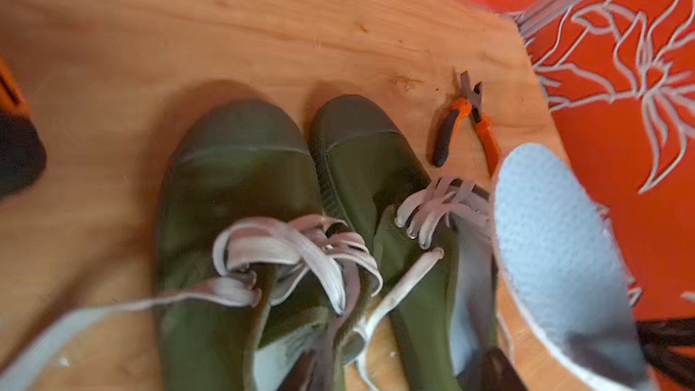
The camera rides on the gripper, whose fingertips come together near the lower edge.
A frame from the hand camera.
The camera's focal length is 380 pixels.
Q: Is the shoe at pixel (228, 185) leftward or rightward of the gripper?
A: That's left.
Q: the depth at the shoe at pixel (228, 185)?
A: The shoe at pixel (228, 185) sits about 23.0 cm away.
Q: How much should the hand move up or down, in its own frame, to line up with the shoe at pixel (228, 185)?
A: For the arm to point straight at the shoe at pixel (228, 185), its up/down shift in the gripper's own frame is 3.4 cm down.
